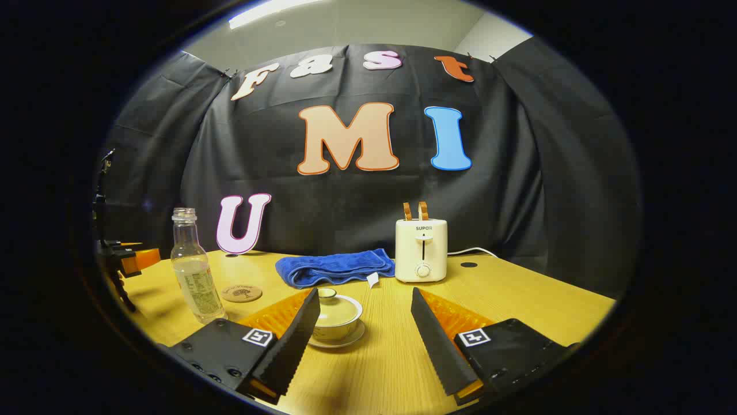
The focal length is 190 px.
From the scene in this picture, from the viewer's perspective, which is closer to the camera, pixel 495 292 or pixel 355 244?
pixel 495 292

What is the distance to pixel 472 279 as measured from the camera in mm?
420

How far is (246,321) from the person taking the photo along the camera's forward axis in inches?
2.94

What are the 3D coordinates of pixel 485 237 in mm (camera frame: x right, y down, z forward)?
(501, 126, 672)

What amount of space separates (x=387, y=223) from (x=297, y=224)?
0.37 m

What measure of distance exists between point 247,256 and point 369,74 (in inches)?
42.29

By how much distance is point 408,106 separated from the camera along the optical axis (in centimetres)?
64.1

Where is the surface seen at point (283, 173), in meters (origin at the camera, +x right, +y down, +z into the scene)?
(-0.359, -0.181, 0.704)

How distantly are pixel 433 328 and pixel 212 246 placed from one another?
3.474ft

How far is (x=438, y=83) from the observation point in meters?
0.63

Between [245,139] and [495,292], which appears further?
[245,139]

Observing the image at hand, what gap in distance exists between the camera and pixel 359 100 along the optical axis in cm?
64.2

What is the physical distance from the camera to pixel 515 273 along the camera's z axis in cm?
39.1

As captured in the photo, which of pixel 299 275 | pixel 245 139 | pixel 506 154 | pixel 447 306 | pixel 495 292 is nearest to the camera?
pixel 447 306

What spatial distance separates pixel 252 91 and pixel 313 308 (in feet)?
3.94

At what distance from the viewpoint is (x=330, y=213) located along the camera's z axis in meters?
0.72

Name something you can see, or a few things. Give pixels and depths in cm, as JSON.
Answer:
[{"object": "round coaster", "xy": [242, 293], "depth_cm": 30.2}, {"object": "pale teacup", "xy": [335, 317], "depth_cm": 18.5}, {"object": "cream toaster", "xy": [421, 249], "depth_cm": 43.1}, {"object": "blue towel", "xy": [334, 266], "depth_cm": 50.8}]

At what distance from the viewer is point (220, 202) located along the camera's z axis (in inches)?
28.64
